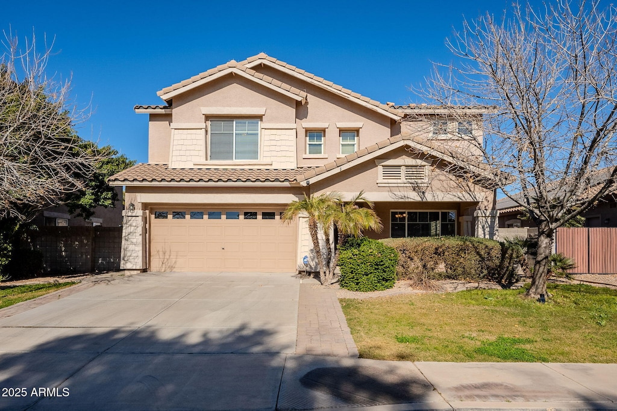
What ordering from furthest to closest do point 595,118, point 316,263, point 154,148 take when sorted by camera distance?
point 154,148
point 316,263
point 595,118

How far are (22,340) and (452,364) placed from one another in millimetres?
6814

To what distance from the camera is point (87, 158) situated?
432 inches

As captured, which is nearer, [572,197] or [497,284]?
[572,197]

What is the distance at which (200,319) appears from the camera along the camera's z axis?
842 cm

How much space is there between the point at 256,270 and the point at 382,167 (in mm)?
5689

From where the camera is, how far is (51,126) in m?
10.1

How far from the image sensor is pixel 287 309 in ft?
30.8

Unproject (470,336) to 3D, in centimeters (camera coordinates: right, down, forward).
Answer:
(284, 229, 737)

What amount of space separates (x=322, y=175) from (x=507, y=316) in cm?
683

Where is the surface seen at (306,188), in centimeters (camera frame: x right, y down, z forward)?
(-7, -59, 1470)

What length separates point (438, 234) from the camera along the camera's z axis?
1622 centimetres

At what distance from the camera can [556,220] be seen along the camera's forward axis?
10117 millimetres

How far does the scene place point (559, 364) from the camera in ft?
19.9

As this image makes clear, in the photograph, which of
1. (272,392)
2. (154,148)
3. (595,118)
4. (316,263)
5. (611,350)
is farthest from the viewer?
(154,148)

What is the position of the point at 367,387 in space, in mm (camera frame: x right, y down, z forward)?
(727, 2235, 5160)

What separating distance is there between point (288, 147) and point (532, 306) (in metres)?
9.82

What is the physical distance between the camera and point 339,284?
12.4 m

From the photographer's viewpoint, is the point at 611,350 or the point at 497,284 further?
the point at 497,284

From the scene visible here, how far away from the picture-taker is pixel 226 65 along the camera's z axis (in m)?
16.2

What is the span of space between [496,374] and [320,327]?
10.6 feet

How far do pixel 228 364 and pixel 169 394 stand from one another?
1111mm
